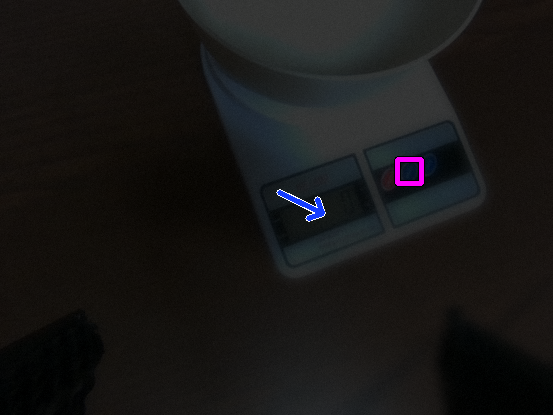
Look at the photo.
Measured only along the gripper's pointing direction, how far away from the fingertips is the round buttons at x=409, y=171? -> about 16.2 centimetres
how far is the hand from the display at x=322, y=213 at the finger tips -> about 15.0 centimetres
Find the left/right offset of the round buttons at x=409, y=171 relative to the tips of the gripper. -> 9.1 centimetres right
